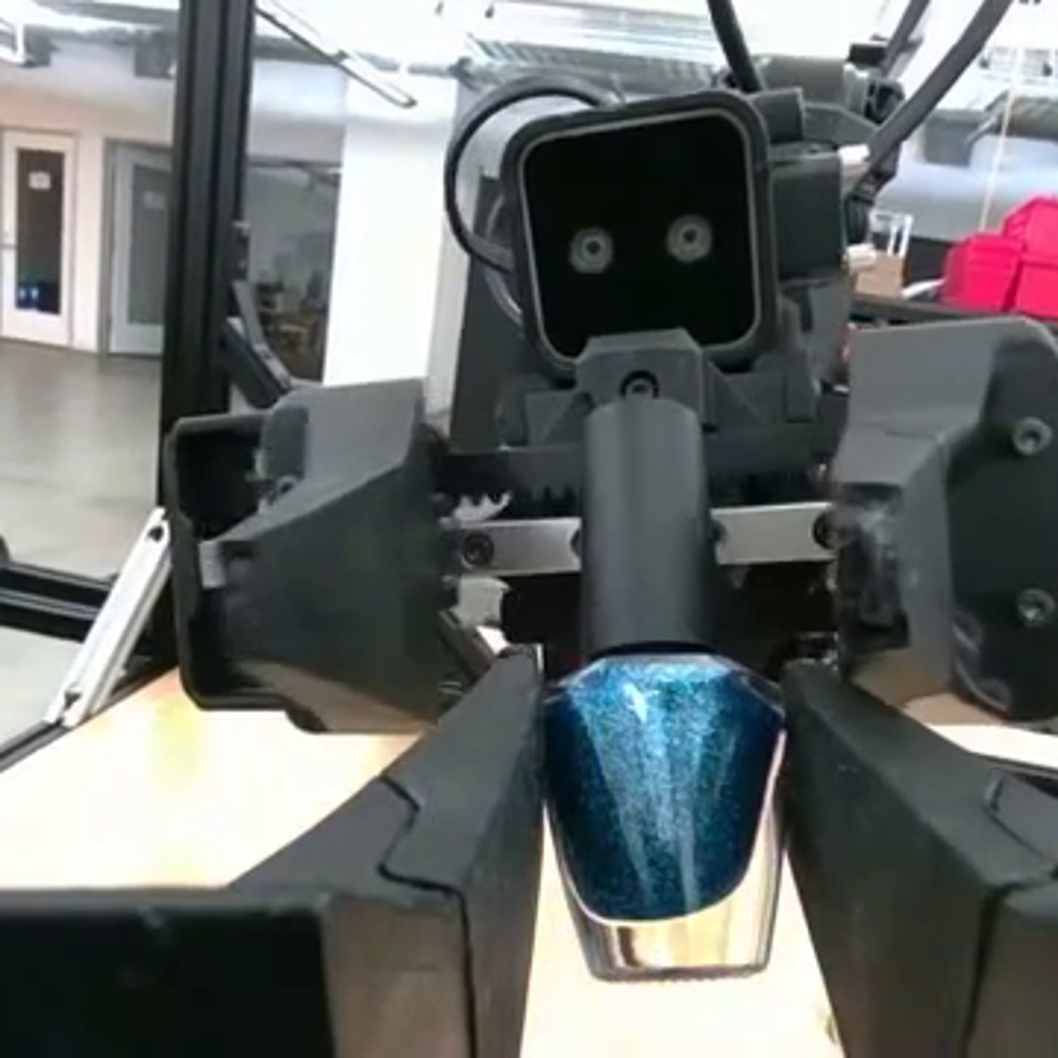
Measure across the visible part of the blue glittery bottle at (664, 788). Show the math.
True span ~ 3.1 cm
Edges: (664, 656), (664, 977)
Span in pixels = 977 - 656 = 321 px
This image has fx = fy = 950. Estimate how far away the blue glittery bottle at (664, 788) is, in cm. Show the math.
Distance = focal length * true span / span in pixels = 950 * 3.1 / 321 = 9.2 cm
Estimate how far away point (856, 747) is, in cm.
8.1
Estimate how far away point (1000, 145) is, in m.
4.345
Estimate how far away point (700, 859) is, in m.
0.090
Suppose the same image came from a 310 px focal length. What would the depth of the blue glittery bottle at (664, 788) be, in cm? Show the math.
Distance = focal length * true span / span in pixels = 310 * 3.1 / 321 = 3.0 cm
